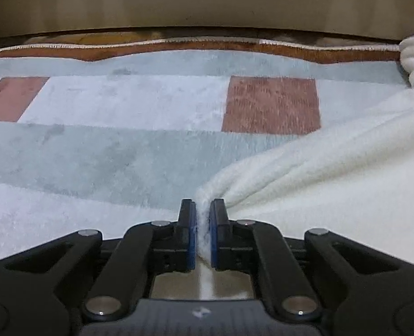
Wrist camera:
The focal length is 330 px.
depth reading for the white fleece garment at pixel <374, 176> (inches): 6.7
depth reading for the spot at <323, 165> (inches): 6.4
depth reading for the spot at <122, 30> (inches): 13.3
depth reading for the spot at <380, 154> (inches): 6.7
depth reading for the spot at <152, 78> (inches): 10.7
